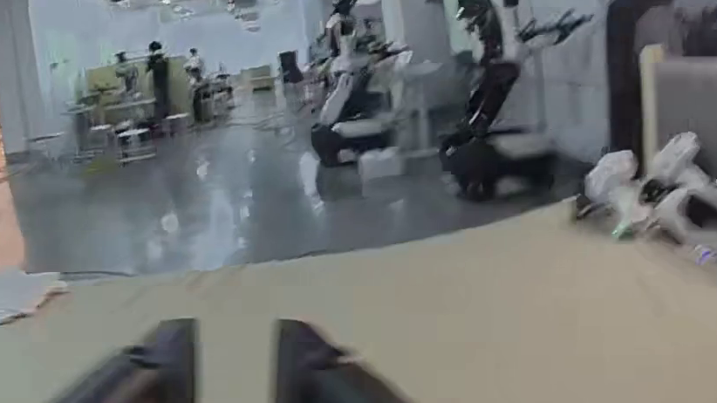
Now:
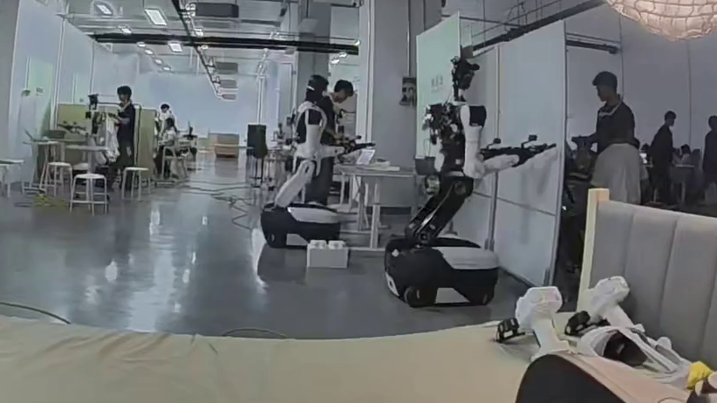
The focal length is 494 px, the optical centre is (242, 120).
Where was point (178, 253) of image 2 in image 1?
[232, 190]
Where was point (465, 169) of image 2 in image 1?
[506, 54]
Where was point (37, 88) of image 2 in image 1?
[63, 60]
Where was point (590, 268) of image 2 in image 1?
[655, 130]
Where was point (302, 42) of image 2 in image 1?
out of view
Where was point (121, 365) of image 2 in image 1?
[199, 304]
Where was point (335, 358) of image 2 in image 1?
[415, 259]
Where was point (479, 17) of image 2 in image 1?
out of view
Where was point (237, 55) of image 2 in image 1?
out of view
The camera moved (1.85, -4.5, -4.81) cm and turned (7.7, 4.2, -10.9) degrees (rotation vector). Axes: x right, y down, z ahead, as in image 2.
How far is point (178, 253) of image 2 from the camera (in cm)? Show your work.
Same point in image 1: (232, 190)
Lens distortion: small
With the camera's turn undone = (232, 190) rotated by (-7.7, -4.2, 10.9) degrees = (175, 253)
Disparity in x = 175 - 178 = -3 px, too small to triangulate
Depth: about 398.9 cm
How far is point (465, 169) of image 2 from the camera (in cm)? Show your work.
Same point in image 1: (506, 54)
Lens distortion: too large to triangulate
Depth: about 273.5 cm
